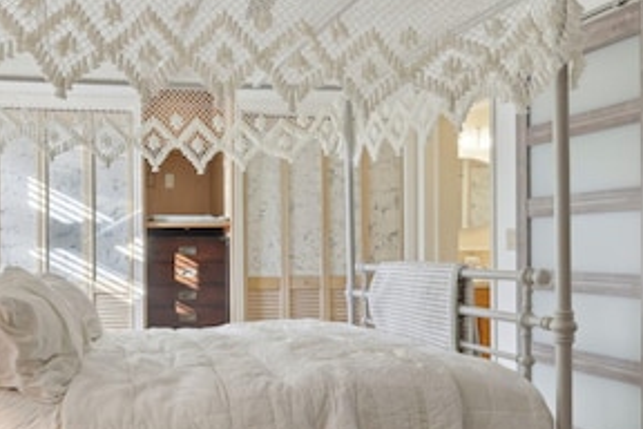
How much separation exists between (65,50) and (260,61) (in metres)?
0.61

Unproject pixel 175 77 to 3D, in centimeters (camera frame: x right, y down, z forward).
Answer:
(-47, -44, 237)

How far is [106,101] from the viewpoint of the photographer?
535 centimetres

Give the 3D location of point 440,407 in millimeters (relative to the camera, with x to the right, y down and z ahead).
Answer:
(338, 570, 2248)

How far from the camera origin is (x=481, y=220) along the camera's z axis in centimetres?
670

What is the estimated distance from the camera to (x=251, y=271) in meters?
5.60

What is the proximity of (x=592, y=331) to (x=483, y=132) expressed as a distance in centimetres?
234

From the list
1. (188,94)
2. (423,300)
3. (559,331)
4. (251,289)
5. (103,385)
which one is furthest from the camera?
(251,289)

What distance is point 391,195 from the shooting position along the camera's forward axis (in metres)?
6.08

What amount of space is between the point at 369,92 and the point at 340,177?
311 cm

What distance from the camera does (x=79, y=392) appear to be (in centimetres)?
201

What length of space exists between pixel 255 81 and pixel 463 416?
1.30 metres

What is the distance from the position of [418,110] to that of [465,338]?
1.03m

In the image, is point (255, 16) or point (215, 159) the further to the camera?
point (215, 159)

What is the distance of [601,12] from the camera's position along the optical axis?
13.2 feet

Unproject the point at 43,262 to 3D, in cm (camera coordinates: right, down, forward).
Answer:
(-201, 34, 512)

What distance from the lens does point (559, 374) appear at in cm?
253

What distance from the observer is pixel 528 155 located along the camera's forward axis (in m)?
4.49

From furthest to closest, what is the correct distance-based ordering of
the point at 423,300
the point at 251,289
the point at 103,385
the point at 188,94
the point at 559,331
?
the point at 251,289
the point at 188,94
the point at 423,300
the point at 559,331
the point at 103,385

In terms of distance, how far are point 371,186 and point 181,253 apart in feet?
5.20

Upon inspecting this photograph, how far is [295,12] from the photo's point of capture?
3551mm

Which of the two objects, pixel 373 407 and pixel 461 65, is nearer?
pixel 373 407
